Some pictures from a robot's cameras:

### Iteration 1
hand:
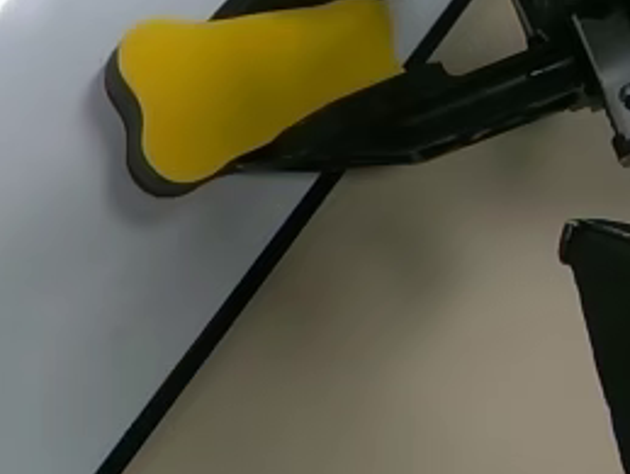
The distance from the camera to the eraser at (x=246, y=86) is 19.9 centimetres.

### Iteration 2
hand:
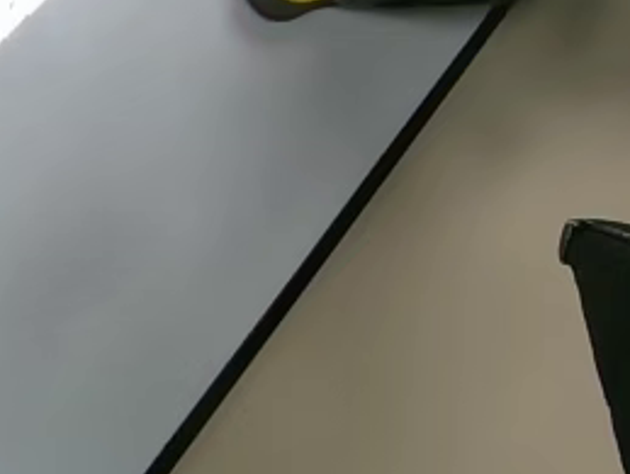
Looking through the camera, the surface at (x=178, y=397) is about 21.6 centimetres away.
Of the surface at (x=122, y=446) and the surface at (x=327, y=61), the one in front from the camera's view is the surface at (x=122, y=446).
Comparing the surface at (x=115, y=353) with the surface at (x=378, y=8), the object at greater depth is the surface at (x=378, y=8).
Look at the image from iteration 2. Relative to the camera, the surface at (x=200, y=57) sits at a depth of 22.7 centimetres.
